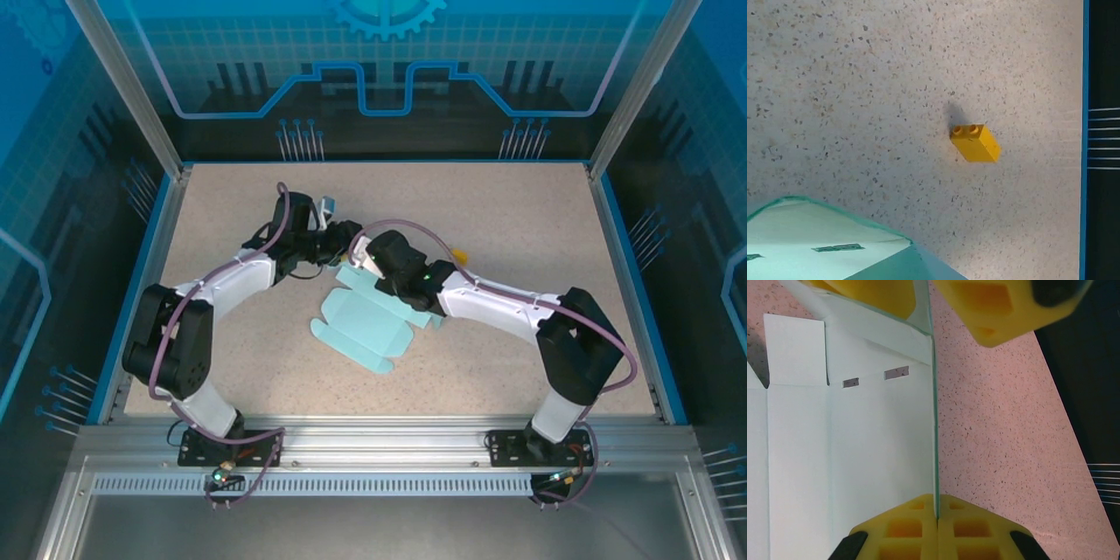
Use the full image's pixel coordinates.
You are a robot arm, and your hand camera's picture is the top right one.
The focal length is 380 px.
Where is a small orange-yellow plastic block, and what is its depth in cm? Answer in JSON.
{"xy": [975, 142], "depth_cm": 33.3}
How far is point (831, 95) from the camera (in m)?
0.239
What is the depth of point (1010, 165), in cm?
44.6
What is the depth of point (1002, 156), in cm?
42.9
